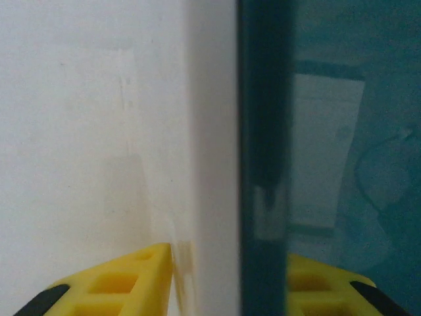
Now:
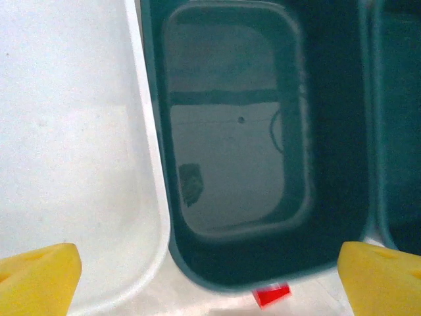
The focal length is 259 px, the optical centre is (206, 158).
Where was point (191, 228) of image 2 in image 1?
out of view
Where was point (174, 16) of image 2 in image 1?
out of view
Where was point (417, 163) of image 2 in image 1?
out of view
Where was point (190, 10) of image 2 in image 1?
out of view
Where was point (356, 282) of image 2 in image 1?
on the gripper
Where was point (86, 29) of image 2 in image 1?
out of view
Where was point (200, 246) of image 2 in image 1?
out of view
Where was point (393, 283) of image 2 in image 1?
on the gripper
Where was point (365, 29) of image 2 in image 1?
out of view
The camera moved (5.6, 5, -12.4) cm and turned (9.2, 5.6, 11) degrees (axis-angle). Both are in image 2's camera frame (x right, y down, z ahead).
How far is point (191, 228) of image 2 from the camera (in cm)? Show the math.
In image 1: out of view, so can't triangulate
Depth by eye: about 23.0 cm
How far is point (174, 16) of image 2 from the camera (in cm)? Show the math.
In image 1: out of view, so can't triangulate
Depth by eye: about 21.5 cm
